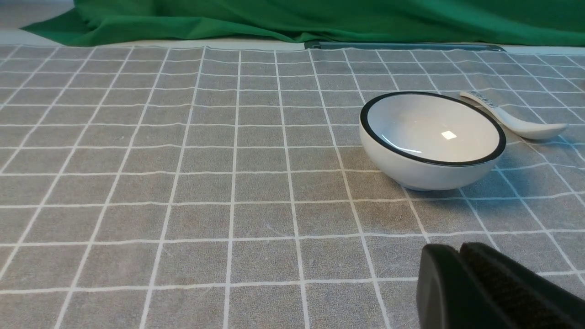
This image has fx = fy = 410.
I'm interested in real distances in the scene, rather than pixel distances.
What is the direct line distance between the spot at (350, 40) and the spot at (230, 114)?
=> Around 25.9 cm, point to point.
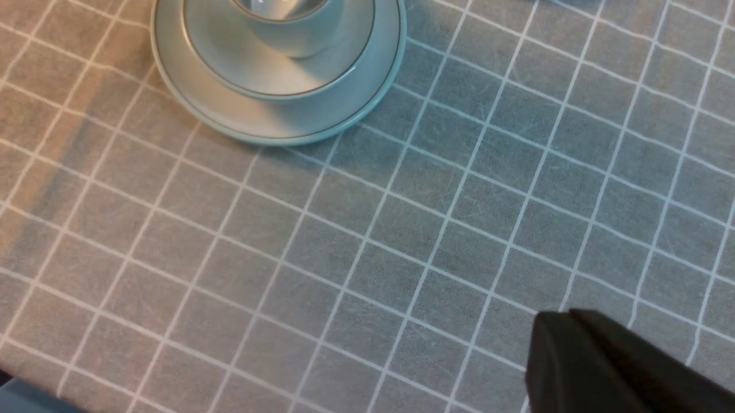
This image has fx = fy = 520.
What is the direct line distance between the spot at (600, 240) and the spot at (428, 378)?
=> Around 16.0 cm, point to point.
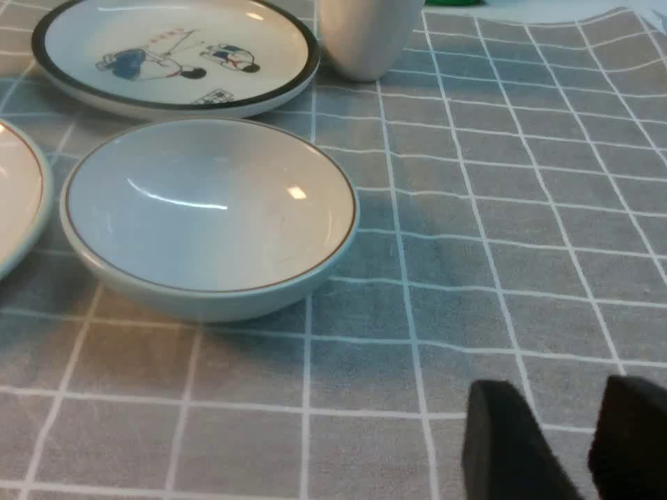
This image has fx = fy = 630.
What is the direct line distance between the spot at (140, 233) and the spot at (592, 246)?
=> Around 24.5 cm, point to point.
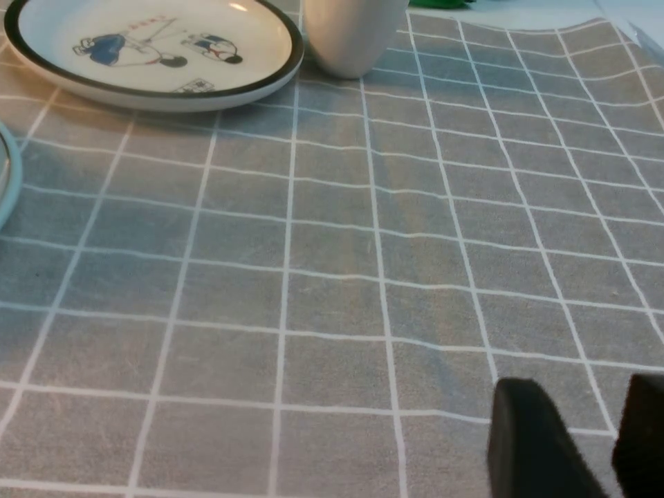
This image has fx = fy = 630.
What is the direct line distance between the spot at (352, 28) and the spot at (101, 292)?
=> Around 25.2 cm, point to point.
